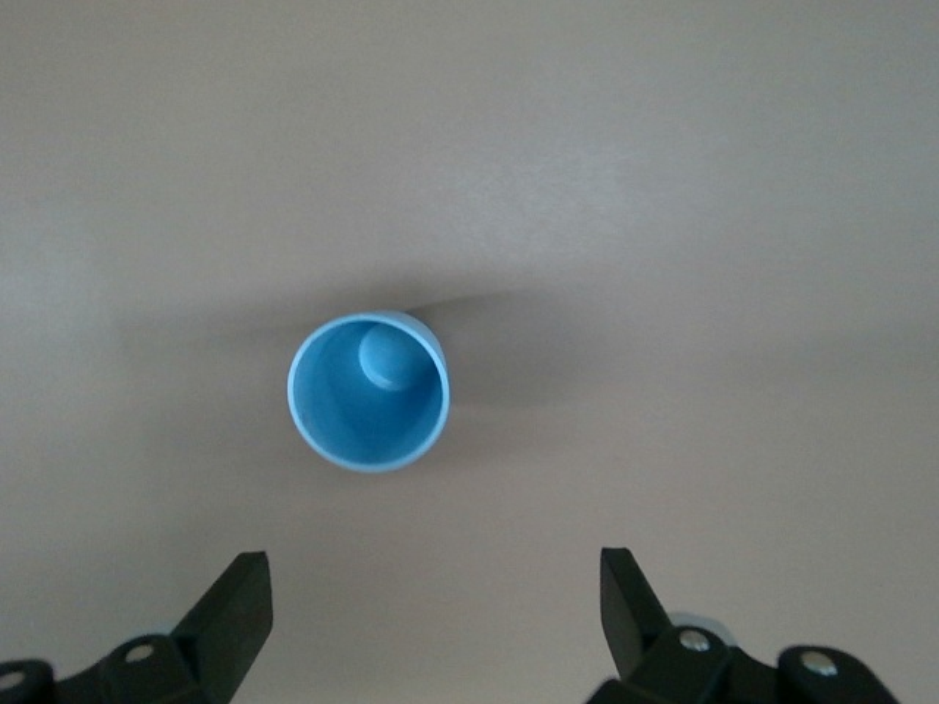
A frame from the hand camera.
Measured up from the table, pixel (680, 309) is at 0.0 centimetres.
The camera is 37.1 centimetres above the table.
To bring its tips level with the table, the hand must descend 22.0 centimetres.
